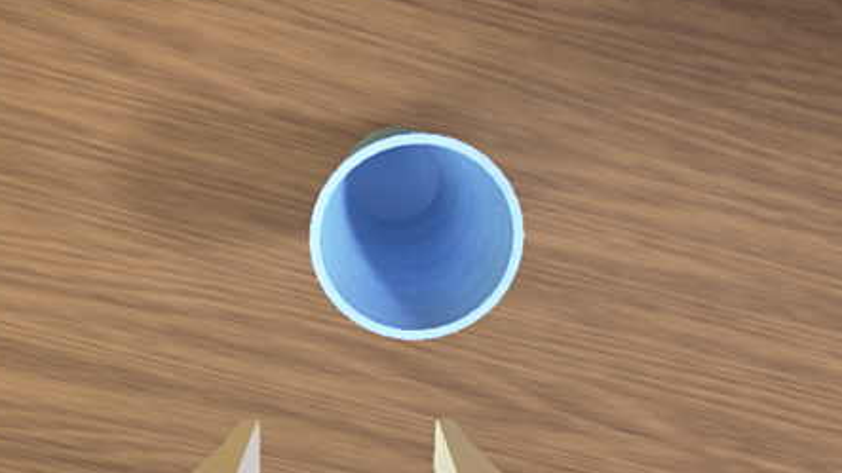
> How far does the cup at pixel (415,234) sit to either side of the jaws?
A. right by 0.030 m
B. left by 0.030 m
A.
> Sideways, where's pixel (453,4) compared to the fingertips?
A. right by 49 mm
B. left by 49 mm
A.
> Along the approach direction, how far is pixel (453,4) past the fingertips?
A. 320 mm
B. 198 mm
B.
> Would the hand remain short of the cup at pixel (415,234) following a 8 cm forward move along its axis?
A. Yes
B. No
A.
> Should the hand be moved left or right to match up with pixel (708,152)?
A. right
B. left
A.
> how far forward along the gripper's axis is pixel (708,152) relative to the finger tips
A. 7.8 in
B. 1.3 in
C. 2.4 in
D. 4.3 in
A.
